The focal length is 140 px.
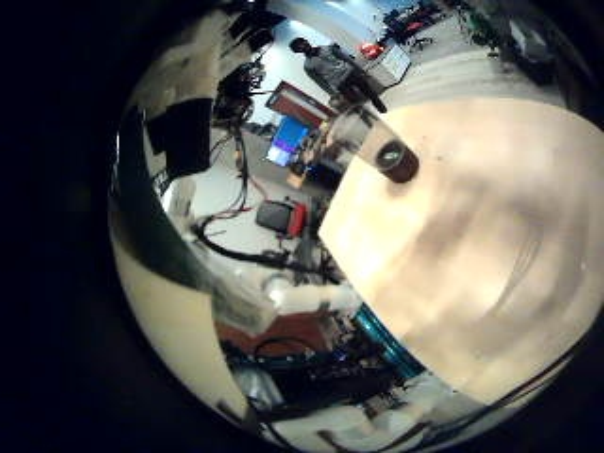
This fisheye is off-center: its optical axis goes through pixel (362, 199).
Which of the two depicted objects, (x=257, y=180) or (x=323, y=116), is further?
(x=323, y=116)

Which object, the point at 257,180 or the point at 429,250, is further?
the point at 257,180

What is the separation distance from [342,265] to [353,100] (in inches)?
75.57

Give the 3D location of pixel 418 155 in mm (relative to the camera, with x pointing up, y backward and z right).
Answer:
(145, -438, 183)

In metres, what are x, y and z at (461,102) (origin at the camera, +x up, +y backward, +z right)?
(0.327, -0.354, 0.335)

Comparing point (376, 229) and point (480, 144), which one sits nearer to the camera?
point (480, 144)

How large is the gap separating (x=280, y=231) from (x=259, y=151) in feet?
4.659

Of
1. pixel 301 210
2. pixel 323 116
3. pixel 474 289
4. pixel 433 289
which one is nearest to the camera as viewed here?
pixel 474 289

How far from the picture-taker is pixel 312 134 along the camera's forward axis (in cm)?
142.9

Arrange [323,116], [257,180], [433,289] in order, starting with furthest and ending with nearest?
[323,116] > [257,180] > [433,289]

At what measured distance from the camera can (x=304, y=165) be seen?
51.46 inches

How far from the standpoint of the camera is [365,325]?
412 mm

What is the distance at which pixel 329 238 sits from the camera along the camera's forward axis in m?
0.674

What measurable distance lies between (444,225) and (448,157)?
0.630 feet

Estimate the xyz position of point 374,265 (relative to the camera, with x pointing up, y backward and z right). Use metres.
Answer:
(-0.208, -0.422, 0.038)

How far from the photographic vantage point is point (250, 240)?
5.169 ft

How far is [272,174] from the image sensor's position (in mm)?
2301

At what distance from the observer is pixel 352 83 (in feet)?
4.841

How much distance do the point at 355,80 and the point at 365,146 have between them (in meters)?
1.740

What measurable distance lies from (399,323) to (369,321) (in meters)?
0.190

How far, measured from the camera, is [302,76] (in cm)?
283.9

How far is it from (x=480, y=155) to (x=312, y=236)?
2.438m

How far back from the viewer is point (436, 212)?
0.335 m
